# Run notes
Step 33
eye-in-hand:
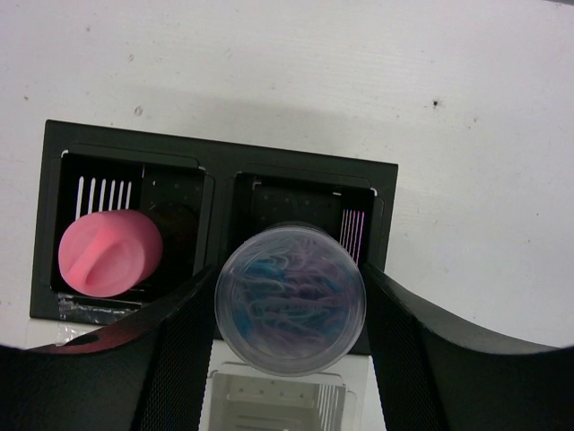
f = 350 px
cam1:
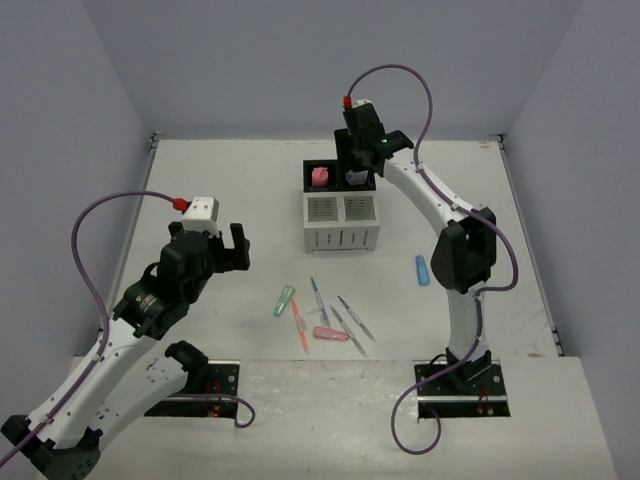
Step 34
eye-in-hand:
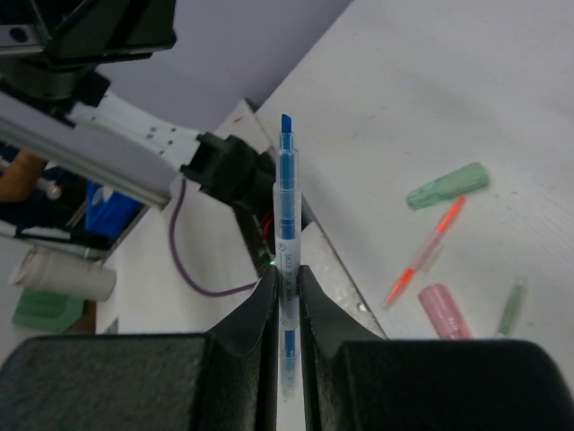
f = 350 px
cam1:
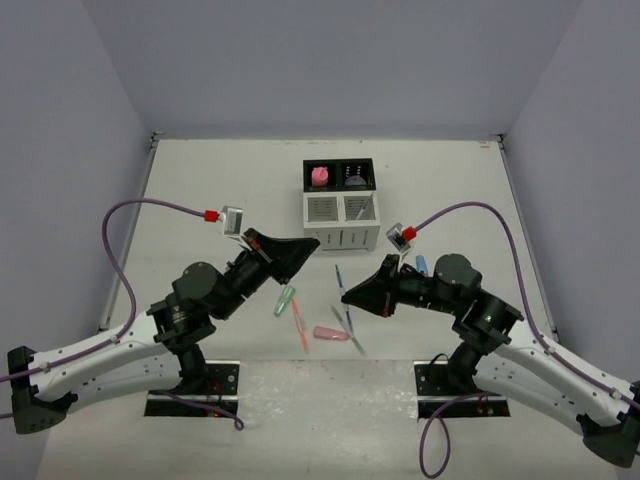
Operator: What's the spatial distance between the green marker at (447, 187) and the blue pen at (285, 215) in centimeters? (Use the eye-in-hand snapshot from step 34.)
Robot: 29.6 cm
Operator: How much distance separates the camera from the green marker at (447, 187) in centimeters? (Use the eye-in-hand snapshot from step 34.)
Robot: 37.0 cm
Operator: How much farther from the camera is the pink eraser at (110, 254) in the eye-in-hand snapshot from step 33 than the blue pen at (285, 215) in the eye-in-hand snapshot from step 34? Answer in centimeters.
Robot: 3.5 cm
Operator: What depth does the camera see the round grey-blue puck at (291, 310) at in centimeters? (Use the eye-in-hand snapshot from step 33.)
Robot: 14.4 cm
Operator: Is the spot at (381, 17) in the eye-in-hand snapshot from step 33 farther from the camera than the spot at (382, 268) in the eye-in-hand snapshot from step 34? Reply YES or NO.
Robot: NO
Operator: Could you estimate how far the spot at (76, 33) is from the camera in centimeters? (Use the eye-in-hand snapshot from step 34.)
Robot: 13.9 cm
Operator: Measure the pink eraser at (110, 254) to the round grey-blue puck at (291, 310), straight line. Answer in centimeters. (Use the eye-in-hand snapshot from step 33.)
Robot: 8.8 cm
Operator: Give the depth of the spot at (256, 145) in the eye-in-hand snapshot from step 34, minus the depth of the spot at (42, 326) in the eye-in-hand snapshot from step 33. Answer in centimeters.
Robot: 46.2 cm
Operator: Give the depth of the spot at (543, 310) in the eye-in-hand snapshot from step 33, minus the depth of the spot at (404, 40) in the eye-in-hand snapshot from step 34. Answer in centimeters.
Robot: -18.1 cm
